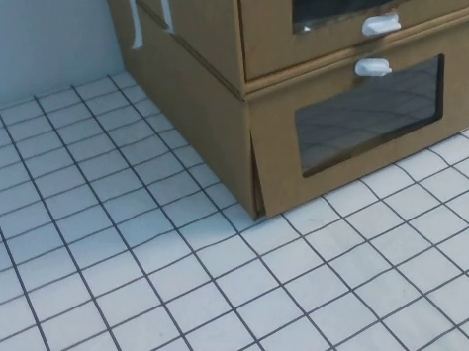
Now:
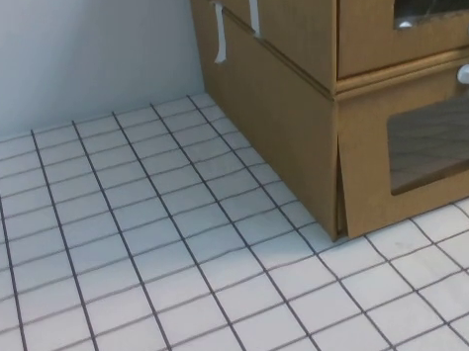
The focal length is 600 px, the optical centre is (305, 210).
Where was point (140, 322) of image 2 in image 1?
[81, 307]
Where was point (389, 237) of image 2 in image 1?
[303, 214]
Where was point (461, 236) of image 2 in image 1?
[366, 210]
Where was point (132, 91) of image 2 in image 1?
[52, 74]
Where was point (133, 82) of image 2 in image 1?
[52, 66]
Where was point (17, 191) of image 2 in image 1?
out of view
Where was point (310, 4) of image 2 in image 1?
[216, 16]
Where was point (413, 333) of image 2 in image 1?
[323, 301]
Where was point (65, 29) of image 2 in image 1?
out of view
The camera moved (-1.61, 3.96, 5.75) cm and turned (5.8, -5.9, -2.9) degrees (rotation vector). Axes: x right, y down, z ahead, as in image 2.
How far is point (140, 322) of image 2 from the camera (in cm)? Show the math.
Match in image 1: (81, 307)
Lens distortion: small
Corrected for the turn = (81, 307) rotated by (-5.8, 5.9, 2.9) degrees = (139, 356)
Parallax in y = 356 - 322 = 34 px
Pixels from centre = 356 - 210 = 146 px
Depth = (focal length * move down - pixels from centre * move ahead) / parallax = (600 * 3.96 - 146 * 5.75) / 34 = (2376 - 839.5) / 34 = 1536.5 / 34 = 45.2 cm
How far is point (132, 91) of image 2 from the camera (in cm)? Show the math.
Match in image 1: (52, 74)
Lens distortion: small
Corrected for the turn = (52, 74) rotated by (-5.8, 5.9, 2.9) degrees = (131, 130)
Parallax in y = 130 - 91 = 39 px
Pixels from centre = 130 - 210 = -80 px
Depth = (focal length * move down - pixels from centre * move ahead) / parallax = (600 * 3.96 - (-80) * 5.75) / 39 = (2376 - (-460)) / 39 = 2836 / 39 = 72.7 cm
